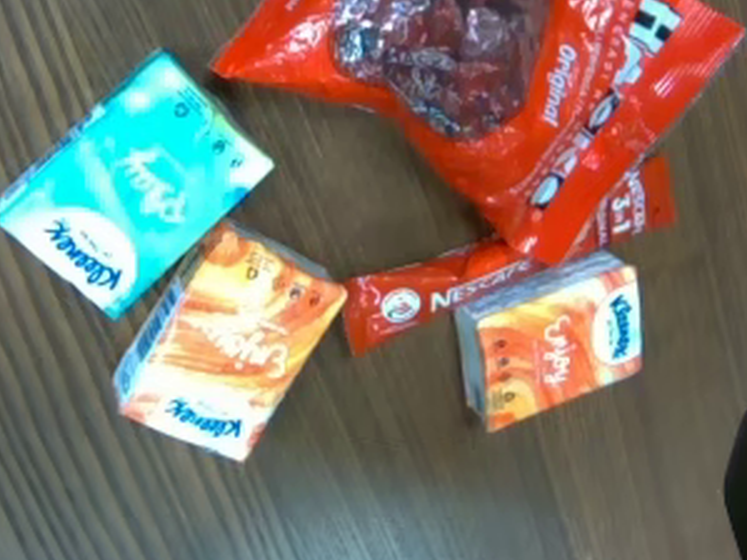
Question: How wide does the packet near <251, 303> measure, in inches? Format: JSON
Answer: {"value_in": 2.1}

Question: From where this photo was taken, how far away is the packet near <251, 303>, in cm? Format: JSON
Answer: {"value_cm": 27.6}

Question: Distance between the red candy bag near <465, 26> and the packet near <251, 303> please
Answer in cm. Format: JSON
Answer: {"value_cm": 11.7}

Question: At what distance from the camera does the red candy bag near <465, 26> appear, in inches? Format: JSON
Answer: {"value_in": 10.5}

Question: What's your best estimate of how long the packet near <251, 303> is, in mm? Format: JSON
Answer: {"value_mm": 75}

